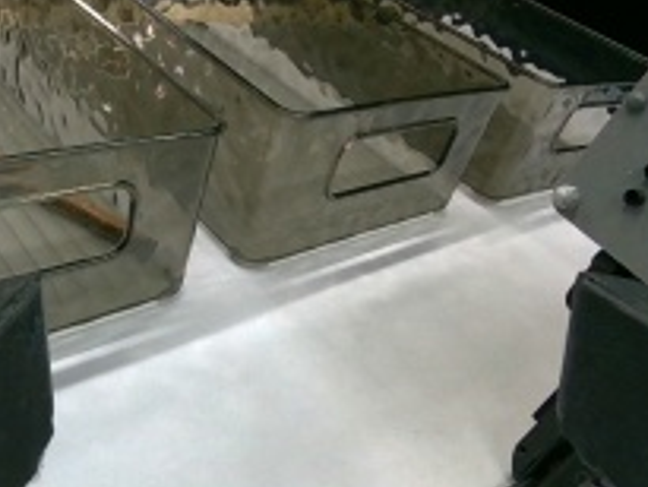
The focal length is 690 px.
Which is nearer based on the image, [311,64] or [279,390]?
[279,390]

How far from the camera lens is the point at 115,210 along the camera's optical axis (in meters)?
0.29

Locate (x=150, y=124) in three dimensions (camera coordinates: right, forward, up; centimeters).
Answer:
(-6.8, 26.3, 4.6)

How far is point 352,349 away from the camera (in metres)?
0.28

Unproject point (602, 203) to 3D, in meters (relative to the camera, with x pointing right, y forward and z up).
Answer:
(0.068, 0.177, 0.010)

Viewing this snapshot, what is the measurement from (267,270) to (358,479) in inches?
4.19

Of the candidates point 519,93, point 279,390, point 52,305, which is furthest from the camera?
point 519,93

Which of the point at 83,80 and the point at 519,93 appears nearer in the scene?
the point at 83,80

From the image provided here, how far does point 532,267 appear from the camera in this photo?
37.6cm

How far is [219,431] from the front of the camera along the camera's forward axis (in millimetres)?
225

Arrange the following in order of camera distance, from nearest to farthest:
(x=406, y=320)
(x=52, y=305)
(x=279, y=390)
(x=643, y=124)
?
(x=643, y=124)
(x=52, y=305)
(x=279, y=390)
(x=406, y=320)

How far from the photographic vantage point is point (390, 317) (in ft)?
1.00

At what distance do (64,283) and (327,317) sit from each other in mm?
112

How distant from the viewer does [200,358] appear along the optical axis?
0.818ft

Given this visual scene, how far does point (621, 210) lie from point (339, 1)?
0.966 ft

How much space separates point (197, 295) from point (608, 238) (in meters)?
0.16

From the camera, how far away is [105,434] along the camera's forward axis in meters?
0.21

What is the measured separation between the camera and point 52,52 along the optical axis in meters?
0.31

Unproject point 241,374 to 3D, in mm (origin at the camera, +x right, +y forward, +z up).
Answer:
(-30, 249, -48)

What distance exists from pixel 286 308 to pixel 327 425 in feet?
0.20

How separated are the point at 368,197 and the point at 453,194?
0.11m

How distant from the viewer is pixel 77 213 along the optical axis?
0.943 feet
